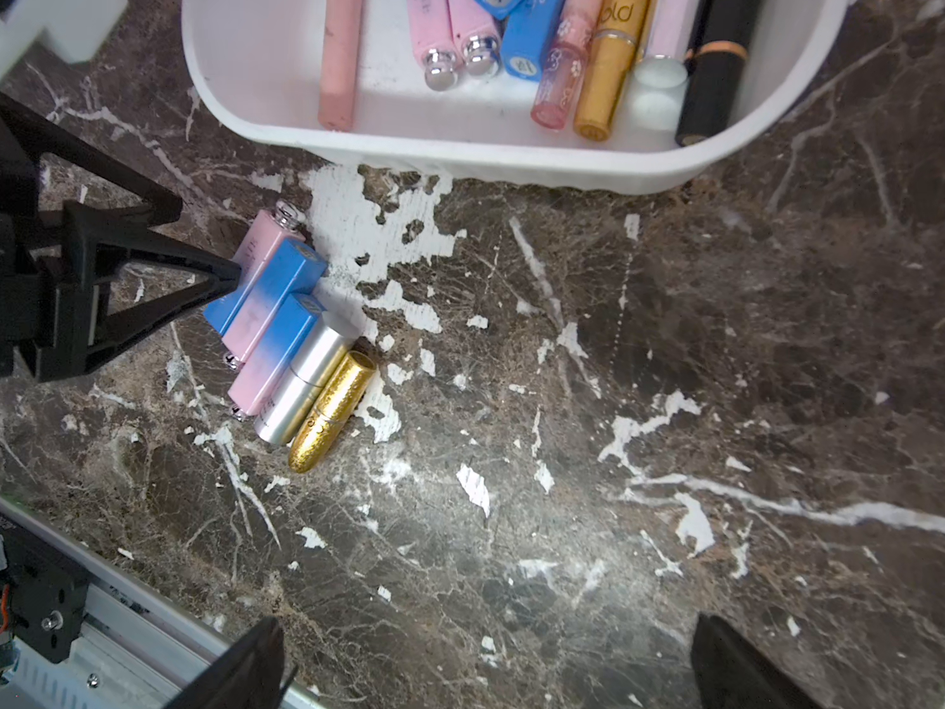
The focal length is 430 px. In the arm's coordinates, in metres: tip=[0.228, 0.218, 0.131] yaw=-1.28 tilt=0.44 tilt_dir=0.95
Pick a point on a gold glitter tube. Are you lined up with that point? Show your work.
Gold glitter tube: at (337, 402)
Spot straight below the gripper: (559, 438)
Error right in the image ~ -0.115 m
Error up in the image ~ 0.013 m
Image right, in the arm's axes = (cos(yaw), sin(yaw)) = (cos(-1.28), sin(-1.28)) = (0.287, -0.958)
Image up, in the arm's axes = (-sin(yaw), cos(yaw)) = (0.958, 0.287)
Move = error right * image right + error up * image up = -0.115 * (0.287, -0.958) + 0.013 * (0.958, 0.287) = (-0.021, 0.114) m
Goal = tip + move = (0.228, 0.218) + (-0.021, 0.114) = (0.207, 0.332) m
Distance to move = sqrt((-0.021)**2 + 0.114**2) = 0.116 m
Lined up (within 0.02 m)? 0.116 >= 0.02, so no
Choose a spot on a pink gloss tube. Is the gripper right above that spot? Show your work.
Pink gloss tube: at (574, 35)
Spot straight below the gripper: (559, 438)
Error right in the image ~ 0.004 m
Error up in the image ~ 0.170 m
Image right, in the arm's axes = (cos(yaw), sin(yaw)) = (cos(-1.28), sin(-1.28)) = (0.287, -0.958)
Image up, in the arm's axes = (-sin(yaw), cos(yaw)) = (0.958, 0.287)
Move = error right * image right + error up * image up = 0.004 * (0.287, -0.958) + 0.170 * (0.958, 0.287) = (0.164, 0.045) m
Goal = tip + move = (0.228, 0.218) + (0.164, 0.045) = (0.392, 0.263) m
Distance to move = sqrt(0.164**2 + 0.045**2) = 0.170 m
Lined up (within 0.02 m)? 0.170 >= 0.02, so no
